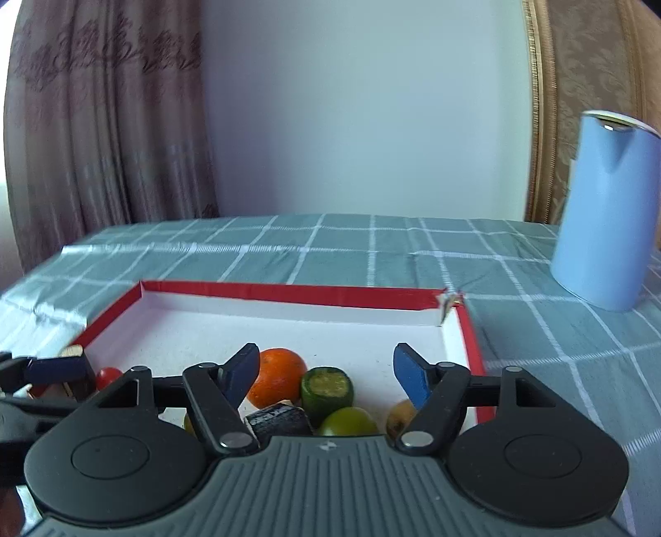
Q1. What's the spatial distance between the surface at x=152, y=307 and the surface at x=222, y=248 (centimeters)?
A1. roughly 17.1 centimeters

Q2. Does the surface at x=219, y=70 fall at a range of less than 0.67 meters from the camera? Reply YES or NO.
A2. NO

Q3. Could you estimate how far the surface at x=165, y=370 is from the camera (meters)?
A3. roughly 0.225 meters

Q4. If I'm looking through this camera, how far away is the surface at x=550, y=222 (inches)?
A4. roughly 28.8 inches

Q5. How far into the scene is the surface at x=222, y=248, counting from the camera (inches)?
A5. roughly 17.9 inches

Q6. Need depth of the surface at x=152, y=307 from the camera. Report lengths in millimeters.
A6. roughly 307 millimeters

